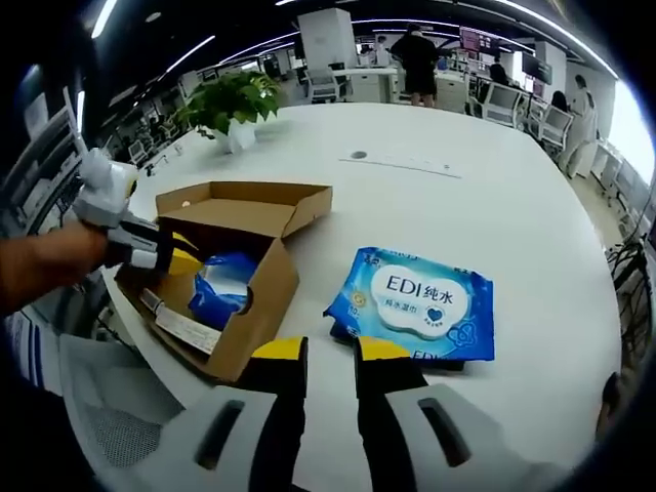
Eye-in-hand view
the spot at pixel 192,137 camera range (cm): 115.9
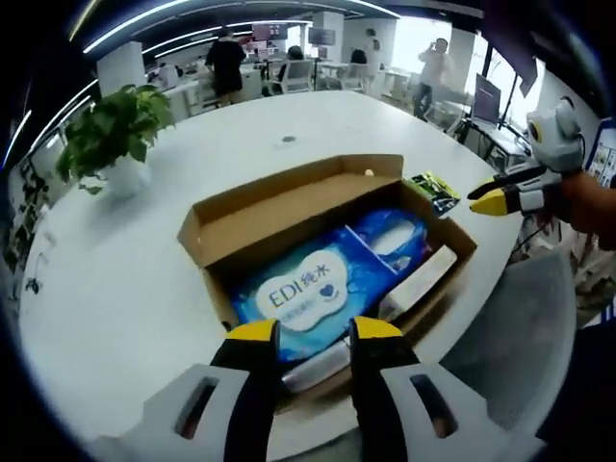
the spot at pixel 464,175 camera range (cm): 48.4
